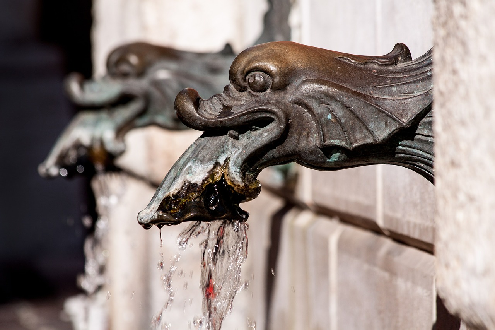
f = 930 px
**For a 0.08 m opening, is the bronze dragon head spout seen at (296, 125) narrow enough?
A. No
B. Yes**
A.

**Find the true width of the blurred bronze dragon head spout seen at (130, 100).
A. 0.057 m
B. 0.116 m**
B.

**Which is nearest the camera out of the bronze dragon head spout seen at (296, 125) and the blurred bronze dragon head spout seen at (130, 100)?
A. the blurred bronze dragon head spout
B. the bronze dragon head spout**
B.

